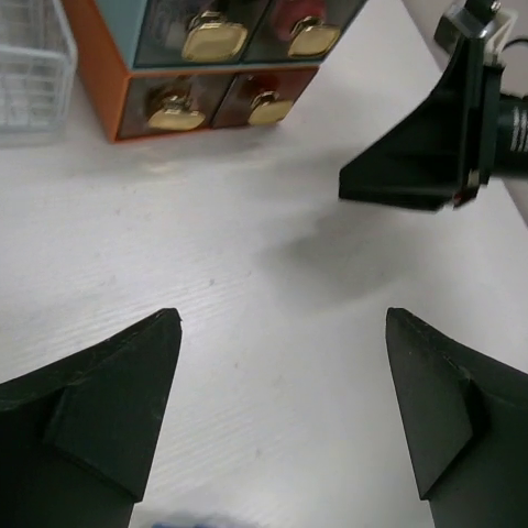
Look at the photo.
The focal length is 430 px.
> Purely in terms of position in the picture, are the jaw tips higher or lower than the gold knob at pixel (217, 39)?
Lower.
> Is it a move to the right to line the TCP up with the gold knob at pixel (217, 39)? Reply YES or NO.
NO.
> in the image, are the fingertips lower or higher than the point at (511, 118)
Lower.
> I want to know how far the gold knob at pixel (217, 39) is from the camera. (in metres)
0.248m.
